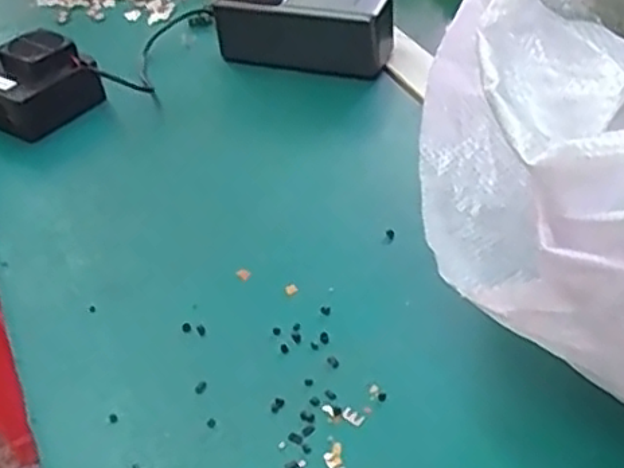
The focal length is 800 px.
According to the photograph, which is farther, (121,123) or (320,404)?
(121,123)

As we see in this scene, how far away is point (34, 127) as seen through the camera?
557 mm

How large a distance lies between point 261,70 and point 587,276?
41.0cm

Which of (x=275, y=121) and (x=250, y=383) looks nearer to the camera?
(x=250, y=383)

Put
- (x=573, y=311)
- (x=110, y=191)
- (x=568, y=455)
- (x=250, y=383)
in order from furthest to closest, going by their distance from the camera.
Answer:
1. (x=110, y=191)
2. (x=250, y=383)
3. (x=568, y=455)
4. (x=573, y=311)

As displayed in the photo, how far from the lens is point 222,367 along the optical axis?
394 mm

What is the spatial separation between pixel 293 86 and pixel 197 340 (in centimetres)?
25.9

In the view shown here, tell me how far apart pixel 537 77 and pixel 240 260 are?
0.21 metres

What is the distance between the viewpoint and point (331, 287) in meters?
0.43

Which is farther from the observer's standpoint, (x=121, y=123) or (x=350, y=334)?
(x=121, y=123)

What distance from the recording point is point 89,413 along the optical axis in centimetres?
37.5

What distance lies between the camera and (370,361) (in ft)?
1.27

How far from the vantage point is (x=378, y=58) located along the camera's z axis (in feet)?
1.94

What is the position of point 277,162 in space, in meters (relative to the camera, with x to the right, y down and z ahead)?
(-0.022, -0.047, 0.528)

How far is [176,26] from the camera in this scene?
669mm

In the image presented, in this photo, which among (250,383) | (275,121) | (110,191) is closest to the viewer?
(250,383)

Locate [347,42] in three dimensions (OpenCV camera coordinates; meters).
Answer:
(0.026, -0.140, 0.586)

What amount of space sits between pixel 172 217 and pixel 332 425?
0.579 ft

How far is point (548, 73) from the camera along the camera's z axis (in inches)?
11.66

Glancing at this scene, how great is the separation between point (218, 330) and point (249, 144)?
6.71 inches

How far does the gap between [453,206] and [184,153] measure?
232 mm

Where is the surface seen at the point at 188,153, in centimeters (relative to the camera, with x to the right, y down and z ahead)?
(-8.1, -5.3, 53.7)

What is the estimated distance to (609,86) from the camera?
0.28 meters
